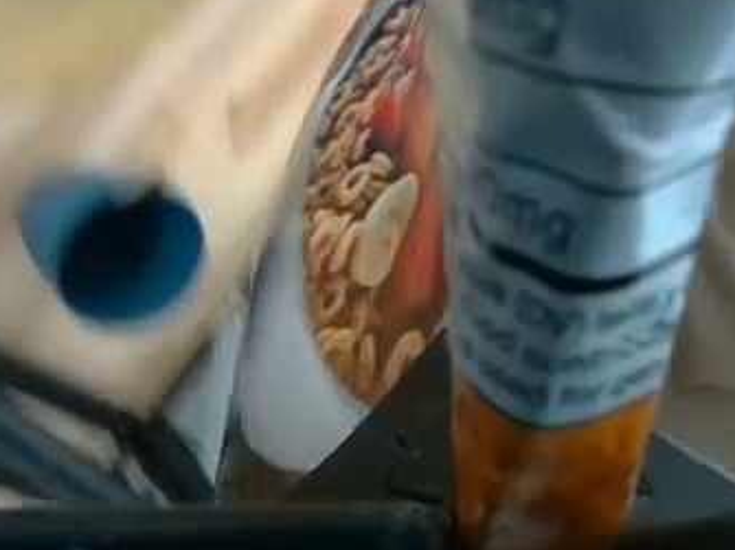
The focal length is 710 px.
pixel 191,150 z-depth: 475 mm
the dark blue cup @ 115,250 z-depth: 407 mm
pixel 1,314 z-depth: 434 mm
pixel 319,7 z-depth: 500 mm
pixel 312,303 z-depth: 129 mm
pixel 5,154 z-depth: 404 mm
